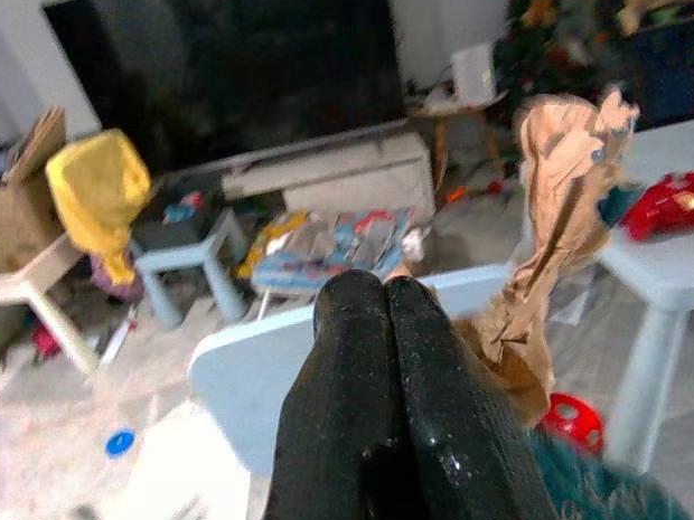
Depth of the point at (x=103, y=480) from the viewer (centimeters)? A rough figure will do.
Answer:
106
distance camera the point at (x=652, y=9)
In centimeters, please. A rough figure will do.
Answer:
124
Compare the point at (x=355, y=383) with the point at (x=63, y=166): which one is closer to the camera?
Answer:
point at (x=355, y=383)
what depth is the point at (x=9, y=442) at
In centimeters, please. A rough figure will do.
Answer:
121
